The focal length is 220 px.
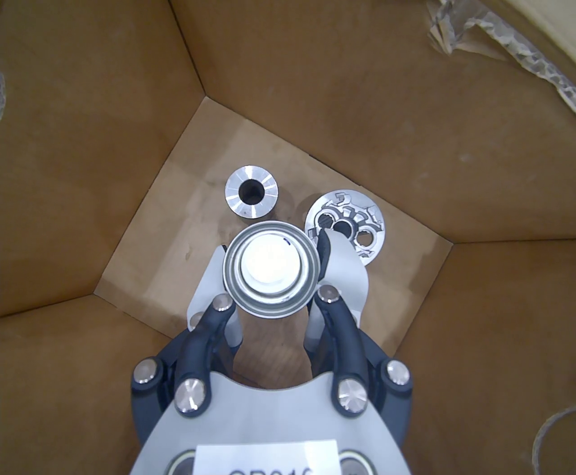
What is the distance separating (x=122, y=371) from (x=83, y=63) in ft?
0.613

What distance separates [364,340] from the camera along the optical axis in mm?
79

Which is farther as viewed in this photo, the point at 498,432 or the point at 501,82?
the point at 498,432

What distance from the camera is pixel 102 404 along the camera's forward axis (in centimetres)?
11.8

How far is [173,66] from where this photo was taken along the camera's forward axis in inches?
5.87

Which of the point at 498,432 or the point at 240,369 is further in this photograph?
the point at 240,369

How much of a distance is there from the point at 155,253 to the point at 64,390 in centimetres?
11.7

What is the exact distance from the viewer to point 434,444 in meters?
0.141

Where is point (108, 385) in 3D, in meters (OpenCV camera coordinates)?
(-0.108, 0.091, 0.131)

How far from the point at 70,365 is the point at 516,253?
320 mm

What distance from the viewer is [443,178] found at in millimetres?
140

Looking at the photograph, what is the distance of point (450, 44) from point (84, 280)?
278 mm

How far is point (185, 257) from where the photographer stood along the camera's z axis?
0.679 feet

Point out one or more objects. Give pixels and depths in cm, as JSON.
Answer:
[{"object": "can", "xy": [271, 287], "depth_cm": 9.1}]

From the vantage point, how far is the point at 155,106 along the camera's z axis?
6.13 inches

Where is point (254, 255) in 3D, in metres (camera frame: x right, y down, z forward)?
(-0.010, 0.007, 0.085)

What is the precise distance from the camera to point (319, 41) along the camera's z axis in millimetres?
96
